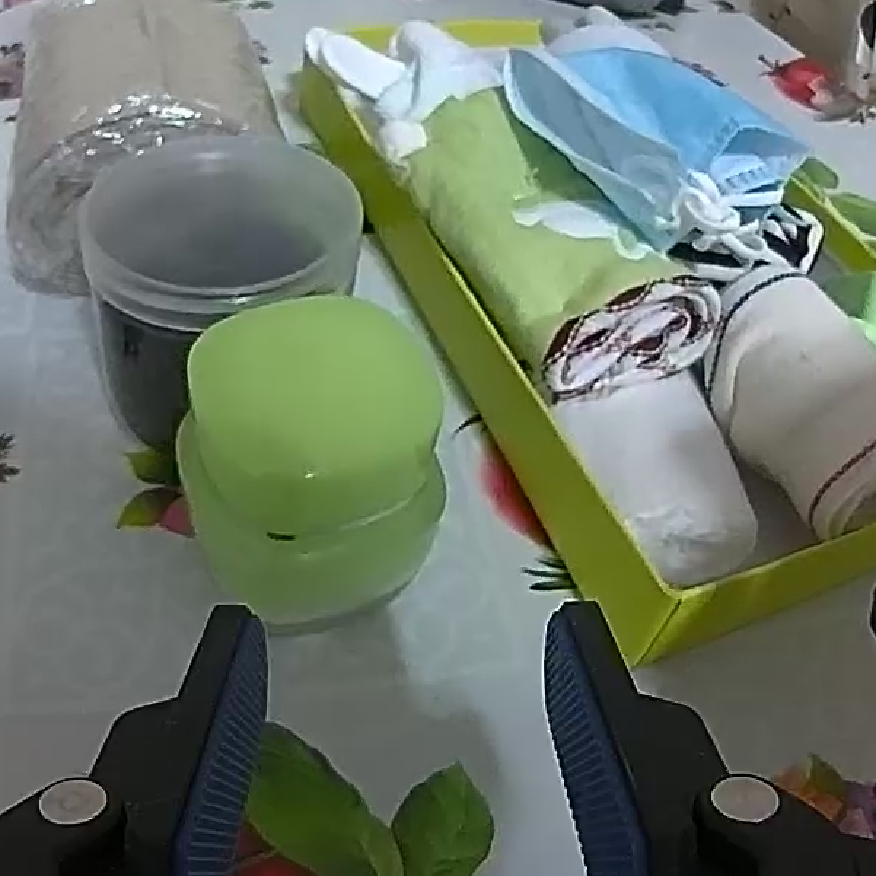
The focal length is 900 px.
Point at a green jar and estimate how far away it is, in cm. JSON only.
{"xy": [311, 480], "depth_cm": 16.1}
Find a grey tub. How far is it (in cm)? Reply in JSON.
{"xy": [220, 268], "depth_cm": 19.9}
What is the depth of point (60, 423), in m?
0.238
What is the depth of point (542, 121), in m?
0.254
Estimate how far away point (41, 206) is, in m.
0.240
